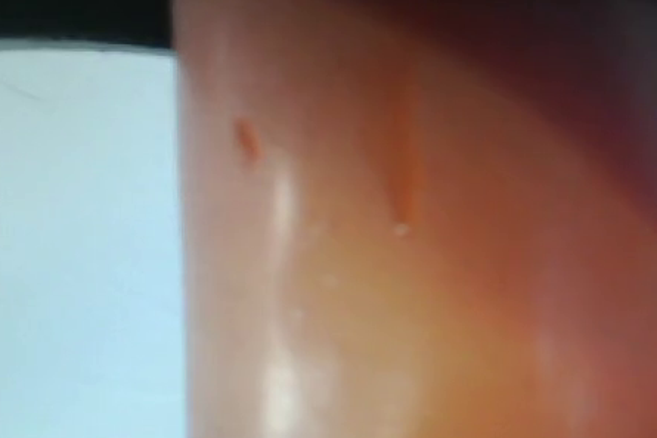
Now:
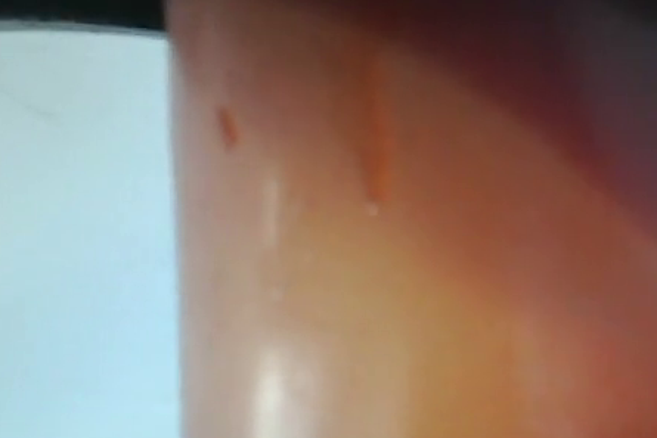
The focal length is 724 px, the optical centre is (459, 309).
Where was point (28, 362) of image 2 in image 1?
[20, 348]
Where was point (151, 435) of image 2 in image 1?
[145, 422]
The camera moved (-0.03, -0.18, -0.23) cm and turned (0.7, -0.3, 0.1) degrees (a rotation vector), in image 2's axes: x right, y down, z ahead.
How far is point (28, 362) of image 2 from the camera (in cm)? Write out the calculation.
Match in image 1: (20, 348)
Lens distortion: small
Corrected for the turn = (20, 348) rotated by (-0.7, 0.3, -0.1) degrees = (25, 358)
Parallax in y = 358 − 362 = -4 px, too small to triangulate
Estimated depth ≈ 32.4 cm
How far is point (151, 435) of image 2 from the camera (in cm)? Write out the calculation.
Match in image 1: (145, 422)
Lens distortion: small
Corrected for the turn = (145, 422) rotated by (-0.7, 0.3, -0.1) degrees = (149, 431)
Parallax in y = 431 − 435 = -4 px, too small to triangulate
Estimated depth ≈ 34.8 cm
